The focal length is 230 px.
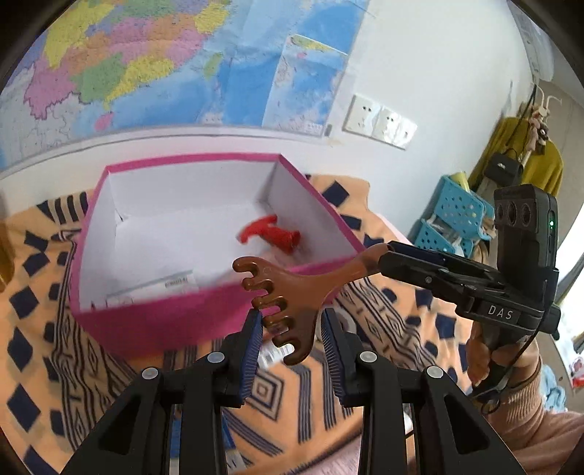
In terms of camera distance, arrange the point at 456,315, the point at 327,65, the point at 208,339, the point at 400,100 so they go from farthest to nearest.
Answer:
the point at 400,100 → the point at 456,315 → the point at 327,65 → the point at 208,339

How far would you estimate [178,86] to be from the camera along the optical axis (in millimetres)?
230

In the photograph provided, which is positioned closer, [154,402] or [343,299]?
[154,402]

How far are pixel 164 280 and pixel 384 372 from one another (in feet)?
0.820

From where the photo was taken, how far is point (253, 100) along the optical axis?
302mm

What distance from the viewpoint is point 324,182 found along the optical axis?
1.537 feet

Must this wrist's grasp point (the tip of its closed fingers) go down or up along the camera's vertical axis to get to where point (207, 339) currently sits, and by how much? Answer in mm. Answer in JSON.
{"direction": "down", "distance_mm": 53}

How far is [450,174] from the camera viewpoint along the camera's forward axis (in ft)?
2.411

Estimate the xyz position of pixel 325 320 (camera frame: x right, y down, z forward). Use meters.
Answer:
(0.016, 0.032, 0.109)

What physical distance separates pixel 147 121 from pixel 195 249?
221 mm

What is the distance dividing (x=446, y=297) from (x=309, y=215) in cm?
23.2

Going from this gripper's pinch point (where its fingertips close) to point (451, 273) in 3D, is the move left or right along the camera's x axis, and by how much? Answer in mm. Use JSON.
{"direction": "right", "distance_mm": 108}

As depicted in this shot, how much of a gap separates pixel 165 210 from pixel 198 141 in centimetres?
12.7

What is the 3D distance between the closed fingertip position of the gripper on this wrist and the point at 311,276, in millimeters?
26

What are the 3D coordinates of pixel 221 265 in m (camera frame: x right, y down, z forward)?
(-0.099, 0.011, 0.299)

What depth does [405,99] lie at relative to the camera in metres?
0.401

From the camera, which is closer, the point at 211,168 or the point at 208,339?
the point at 208,339

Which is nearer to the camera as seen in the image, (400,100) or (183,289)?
(183,289)

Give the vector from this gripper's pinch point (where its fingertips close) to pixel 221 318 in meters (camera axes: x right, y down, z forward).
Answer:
(-0.065, 0.021, 0.063)

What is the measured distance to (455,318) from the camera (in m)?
0.344

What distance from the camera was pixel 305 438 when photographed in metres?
0.172

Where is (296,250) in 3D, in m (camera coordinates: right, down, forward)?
(0.005, -0.011, 0.349)

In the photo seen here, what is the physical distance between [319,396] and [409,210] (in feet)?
2.540

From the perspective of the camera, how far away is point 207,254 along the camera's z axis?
0.997 feet

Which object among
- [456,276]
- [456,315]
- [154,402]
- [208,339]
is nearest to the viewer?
[154,402]

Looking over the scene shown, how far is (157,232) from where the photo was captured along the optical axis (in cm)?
30.3

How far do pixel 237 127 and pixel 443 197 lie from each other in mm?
812
